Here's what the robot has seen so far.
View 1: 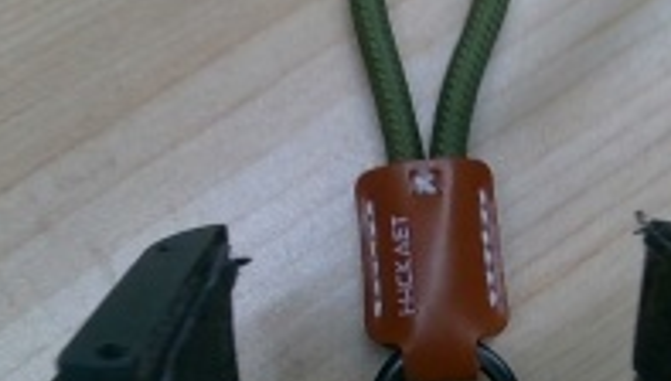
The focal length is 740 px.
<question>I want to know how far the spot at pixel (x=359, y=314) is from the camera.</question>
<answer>Around 13.8 cm</answer>
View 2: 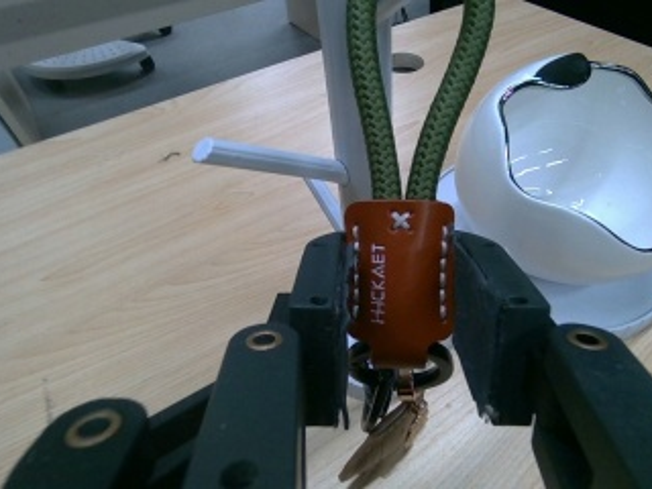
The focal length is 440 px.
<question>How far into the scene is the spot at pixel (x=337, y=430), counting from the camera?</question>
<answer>Around 22.4 cm</answer>
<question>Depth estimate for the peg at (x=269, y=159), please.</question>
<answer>Around 12.2 cm</answer>
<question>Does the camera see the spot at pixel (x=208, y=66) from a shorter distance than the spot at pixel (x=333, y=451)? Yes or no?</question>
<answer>No</answer>
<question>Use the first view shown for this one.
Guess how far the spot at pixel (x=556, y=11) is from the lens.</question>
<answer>Around 15.1 cm</answer>
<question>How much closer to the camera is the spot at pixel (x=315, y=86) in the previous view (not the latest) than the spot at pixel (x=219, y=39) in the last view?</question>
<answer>192.7 cm</answer>
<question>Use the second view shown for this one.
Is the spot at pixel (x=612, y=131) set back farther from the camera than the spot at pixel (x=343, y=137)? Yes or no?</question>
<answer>Yes</answer>
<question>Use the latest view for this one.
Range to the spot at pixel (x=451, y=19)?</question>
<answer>Around 57.7 cm</answer>
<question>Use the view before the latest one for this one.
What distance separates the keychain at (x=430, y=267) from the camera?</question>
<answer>Around 12.9 cm</answer>
